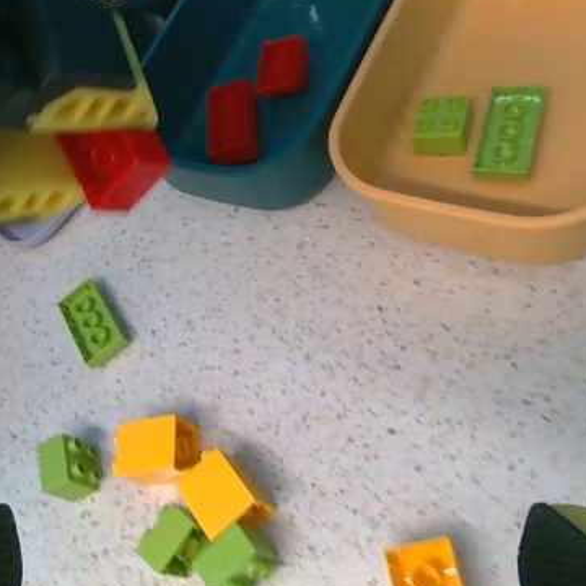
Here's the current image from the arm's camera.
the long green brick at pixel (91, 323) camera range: 45.0cm
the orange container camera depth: 41.6cm
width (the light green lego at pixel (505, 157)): 3.1cm
